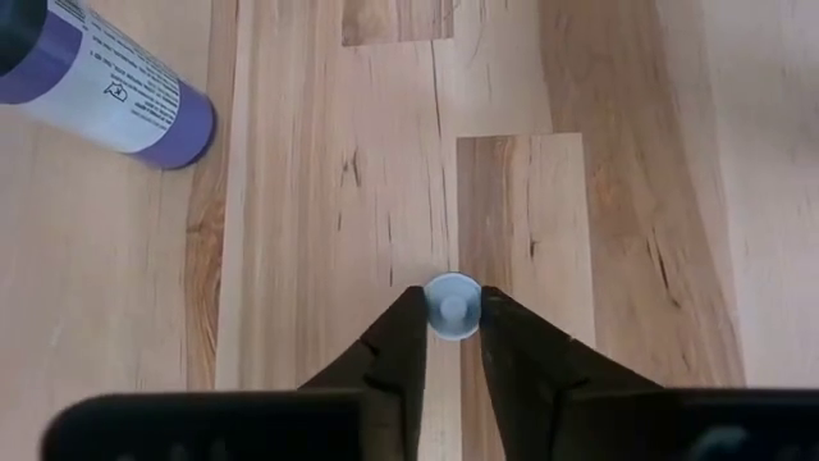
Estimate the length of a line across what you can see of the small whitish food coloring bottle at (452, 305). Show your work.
Real size ≈ 1.7 cm
Endpoints: (452, 273), (452, 339)
Size in the image = 339 - 273 = 66 px
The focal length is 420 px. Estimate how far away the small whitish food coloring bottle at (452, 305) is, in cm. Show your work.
Distance = focal length * real size / size in the image = 420 * 1.7 / 66 = 10.8 cm
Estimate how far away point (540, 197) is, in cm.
14.3
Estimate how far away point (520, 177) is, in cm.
14.5
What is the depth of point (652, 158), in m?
0.141
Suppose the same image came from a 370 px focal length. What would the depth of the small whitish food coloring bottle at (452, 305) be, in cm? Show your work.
Distance = focal length * real size / size in the image = 370 * 1.7 / 66 = 9.5 cm
